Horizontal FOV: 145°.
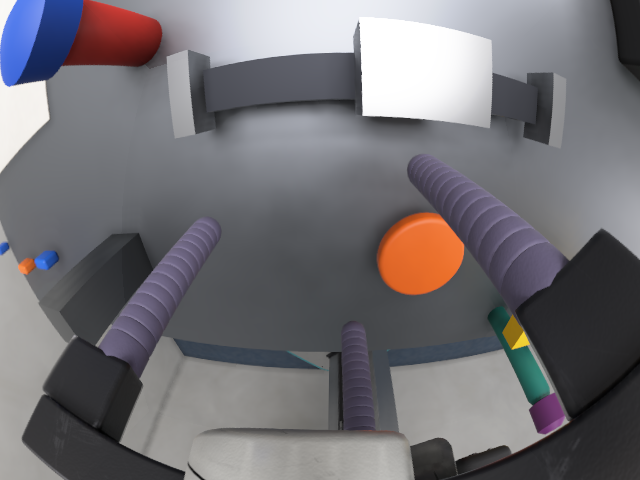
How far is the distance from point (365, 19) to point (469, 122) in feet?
0.236

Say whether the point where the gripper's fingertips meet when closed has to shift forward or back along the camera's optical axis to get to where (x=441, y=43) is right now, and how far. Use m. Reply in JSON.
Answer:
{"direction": "back", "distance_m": 0.056}

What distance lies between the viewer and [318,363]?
3.738 ft

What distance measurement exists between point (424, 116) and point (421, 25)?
0.047 m

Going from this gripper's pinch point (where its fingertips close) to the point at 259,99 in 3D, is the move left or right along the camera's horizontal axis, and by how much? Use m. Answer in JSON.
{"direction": "left", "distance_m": 0.041}

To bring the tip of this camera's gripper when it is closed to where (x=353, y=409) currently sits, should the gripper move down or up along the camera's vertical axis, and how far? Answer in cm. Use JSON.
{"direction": "down", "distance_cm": 8.3}

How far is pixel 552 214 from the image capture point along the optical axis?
19.8 cm

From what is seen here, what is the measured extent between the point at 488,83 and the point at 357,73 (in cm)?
7.0

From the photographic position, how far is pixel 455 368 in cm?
148.6

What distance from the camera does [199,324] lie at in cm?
29.5

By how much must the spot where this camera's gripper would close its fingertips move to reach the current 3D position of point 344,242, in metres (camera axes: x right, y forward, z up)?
(0.018, 0.085, 0.003)

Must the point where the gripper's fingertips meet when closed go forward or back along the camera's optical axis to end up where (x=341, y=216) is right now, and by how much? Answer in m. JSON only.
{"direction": "forward", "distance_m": 0.072}

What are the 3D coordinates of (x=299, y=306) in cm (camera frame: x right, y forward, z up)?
(-2.2, 26.7, -7.2)

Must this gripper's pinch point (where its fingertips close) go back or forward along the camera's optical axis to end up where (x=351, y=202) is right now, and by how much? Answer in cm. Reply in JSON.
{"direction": "forward", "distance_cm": 6.6}

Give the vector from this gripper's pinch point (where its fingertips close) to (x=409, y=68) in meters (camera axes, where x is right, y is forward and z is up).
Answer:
(0.038, -0.047, 0.085)

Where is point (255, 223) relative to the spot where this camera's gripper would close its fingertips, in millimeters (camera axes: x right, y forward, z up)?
(-61, 78, 20)

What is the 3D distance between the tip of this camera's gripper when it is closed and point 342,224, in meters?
0.080

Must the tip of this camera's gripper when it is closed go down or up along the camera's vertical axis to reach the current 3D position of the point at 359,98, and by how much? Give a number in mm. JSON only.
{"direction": "up", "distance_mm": 77}

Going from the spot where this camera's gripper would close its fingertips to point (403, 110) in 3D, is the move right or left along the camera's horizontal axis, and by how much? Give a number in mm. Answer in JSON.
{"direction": "right", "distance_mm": 36}

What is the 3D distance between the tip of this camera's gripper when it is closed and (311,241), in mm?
86
